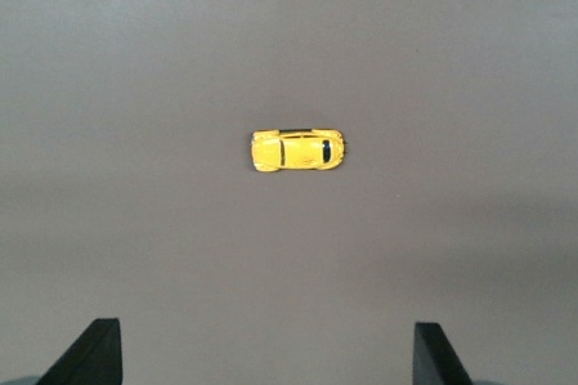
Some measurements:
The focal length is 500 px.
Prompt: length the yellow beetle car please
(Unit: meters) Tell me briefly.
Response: 0.106 m end to end.

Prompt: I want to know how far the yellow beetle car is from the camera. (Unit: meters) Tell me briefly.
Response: Around 0.559 m.

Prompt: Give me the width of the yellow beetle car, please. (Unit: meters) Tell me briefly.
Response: I'd put it at 0.046 m.

